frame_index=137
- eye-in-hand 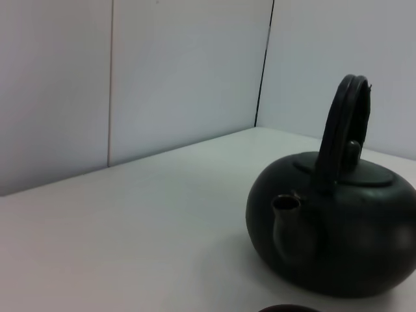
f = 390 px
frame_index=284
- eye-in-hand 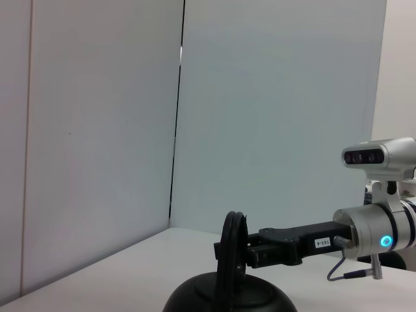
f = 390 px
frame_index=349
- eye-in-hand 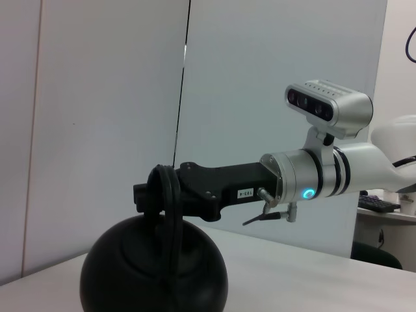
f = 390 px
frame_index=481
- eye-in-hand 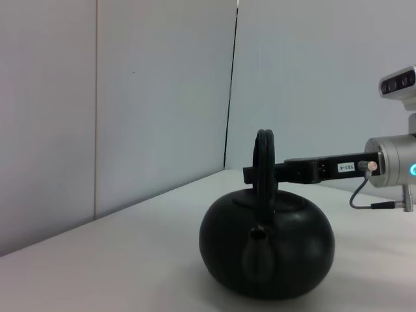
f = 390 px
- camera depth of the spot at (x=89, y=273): 42.9 cm.
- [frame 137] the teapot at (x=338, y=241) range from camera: 25.6 cm.
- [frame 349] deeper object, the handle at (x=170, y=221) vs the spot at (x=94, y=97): The spot at (x=94, y=97).
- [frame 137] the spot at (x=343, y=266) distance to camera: 26.0 cm.
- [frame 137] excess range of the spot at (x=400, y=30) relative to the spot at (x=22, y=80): 27.3 cm.
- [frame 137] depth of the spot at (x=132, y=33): 49.9 cm.
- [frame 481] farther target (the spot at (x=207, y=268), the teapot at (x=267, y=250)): The spot at (x=207, y=268).
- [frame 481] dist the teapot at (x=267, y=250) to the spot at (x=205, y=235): 7.0 cm.
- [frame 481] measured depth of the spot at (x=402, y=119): 74.4 cm.
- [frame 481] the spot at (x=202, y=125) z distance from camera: 81.7 cm.
